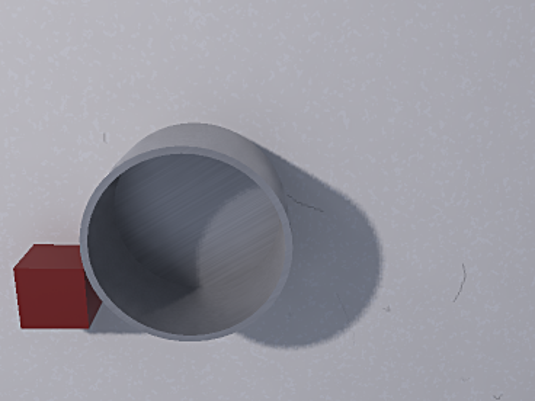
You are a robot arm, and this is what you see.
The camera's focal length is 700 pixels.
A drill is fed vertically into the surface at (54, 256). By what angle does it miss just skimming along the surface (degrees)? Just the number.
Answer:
0
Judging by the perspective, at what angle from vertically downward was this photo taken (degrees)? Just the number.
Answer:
17
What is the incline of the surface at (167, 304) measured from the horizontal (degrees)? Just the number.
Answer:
89
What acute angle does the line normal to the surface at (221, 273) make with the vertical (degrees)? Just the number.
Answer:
0
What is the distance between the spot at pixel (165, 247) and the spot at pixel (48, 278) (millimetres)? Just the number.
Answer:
48
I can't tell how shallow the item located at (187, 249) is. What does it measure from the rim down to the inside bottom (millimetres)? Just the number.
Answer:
43
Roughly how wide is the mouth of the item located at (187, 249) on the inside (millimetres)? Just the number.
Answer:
71
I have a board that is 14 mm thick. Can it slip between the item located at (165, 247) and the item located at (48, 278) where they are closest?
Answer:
no
